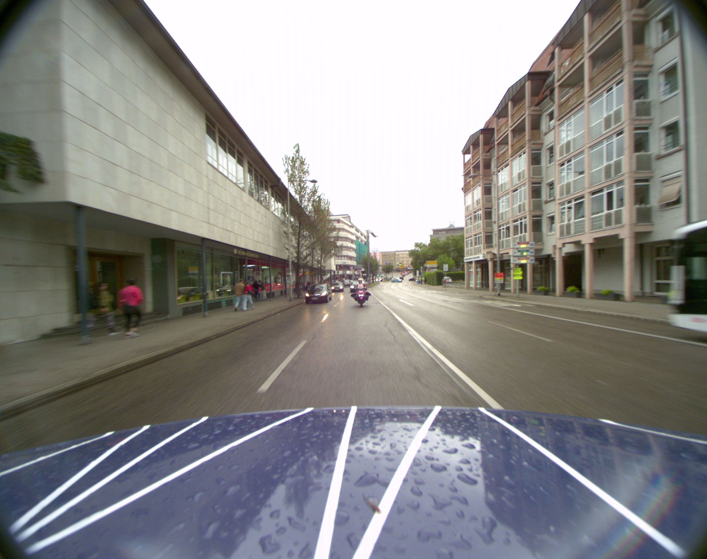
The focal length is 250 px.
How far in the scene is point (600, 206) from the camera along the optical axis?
50.3 feet

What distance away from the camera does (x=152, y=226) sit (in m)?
8.30

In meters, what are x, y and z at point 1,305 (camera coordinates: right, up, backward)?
(-9.14, -0.61, -6.42)

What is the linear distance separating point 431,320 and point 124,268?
13001 millimetres

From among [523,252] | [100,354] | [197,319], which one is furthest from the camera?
[523,252]

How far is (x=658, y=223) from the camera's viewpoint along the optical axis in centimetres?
1290

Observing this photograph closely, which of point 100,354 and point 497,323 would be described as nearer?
point 100,354

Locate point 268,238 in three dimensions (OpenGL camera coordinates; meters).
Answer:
(-6.66, 3.35, -19.07)

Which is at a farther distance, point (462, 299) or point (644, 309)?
point (462, 299)

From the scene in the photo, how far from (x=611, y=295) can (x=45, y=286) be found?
24.9 metres

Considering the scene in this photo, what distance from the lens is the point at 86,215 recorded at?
651 cm

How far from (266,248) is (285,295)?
33.8ft

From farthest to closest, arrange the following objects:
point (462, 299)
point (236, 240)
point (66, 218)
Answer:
point (462, 299) → point (236, 240) → point (66, 218)

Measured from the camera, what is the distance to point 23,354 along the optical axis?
19.9 feet

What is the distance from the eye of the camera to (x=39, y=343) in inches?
280

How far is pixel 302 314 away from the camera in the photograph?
12847 millimetres

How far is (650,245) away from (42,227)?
28.2 m

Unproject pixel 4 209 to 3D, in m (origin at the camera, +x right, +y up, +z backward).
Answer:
(-8.20, 1.71, -5.81)

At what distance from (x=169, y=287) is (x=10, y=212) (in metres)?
5.49

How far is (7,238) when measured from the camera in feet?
21.5

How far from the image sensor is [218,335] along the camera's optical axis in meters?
7.96

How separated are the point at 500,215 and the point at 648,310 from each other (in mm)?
15543

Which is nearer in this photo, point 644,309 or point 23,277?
point 23,277
